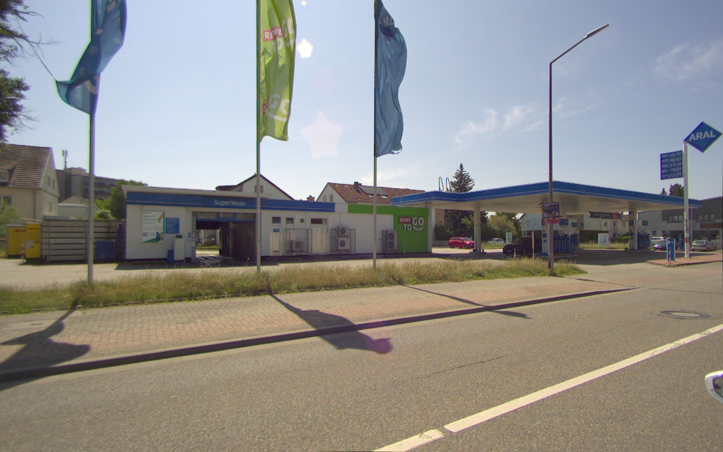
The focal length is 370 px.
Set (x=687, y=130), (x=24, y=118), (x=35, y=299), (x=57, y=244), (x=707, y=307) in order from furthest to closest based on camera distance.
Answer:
(x=687, y=130) > (x=57, y=244) > (x=24, y=118) > (x=707, y=307) > (x=35, y=299)

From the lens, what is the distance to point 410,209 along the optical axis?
103 feet

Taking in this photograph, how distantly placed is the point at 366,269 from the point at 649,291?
8.04m

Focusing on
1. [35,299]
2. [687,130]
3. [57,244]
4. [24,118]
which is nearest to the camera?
[35,299]

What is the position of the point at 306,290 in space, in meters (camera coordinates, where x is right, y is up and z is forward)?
(-1.48, -1.53, 9.52)

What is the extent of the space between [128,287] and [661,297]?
12669 millimetres

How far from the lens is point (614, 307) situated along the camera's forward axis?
7.87m

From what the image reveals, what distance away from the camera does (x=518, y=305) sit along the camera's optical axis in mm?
8450

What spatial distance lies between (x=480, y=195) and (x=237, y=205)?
18.4 metres

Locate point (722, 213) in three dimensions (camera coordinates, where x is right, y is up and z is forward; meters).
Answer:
(62.34, 2.53, 64.52)

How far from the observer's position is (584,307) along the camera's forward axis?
7.97 m

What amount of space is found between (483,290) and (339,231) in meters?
18.1

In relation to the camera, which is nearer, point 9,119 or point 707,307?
point 707,307

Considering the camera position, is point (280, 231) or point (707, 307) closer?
point (707, 307)

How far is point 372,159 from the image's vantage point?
12.8m

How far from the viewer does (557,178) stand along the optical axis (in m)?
25.0

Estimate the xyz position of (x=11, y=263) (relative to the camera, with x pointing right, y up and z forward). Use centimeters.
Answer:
(-1765, -169, 1853)

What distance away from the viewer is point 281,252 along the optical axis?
25.6 m

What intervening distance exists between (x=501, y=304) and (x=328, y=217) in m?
20.1

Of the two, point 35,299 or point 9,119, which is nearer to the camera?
point 35,299

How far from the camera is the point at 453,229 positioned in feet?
236

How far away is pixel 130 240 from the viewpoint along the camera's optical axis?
2122 centimetres

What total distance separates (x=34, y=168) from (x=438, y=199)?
45164 millimetres
